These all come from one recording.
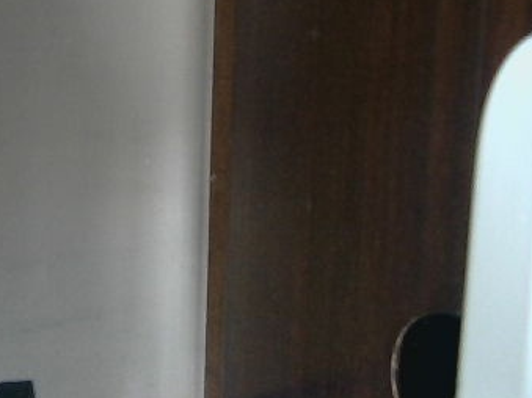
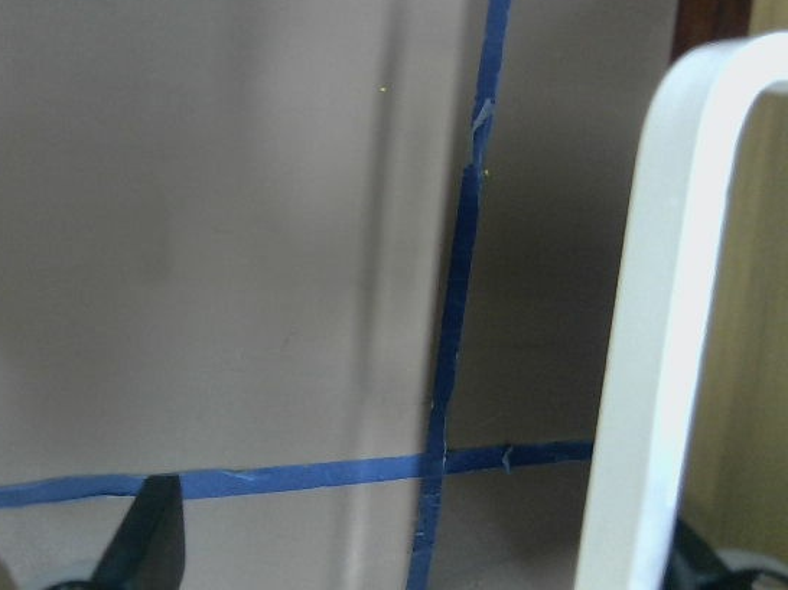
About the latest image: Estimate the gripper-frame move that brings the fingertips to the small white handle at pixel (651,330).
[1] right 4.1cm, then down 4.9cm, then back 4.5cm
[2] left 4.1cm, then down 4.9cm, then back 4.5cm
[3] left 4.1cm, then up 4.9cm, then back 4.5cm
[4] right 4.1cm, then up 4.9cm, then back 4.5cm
4

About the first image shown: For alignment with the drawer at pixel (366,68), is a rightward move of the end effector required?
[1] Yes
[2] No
1

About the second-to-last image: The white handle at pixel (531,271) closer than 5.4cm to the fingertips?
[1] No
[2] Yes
1

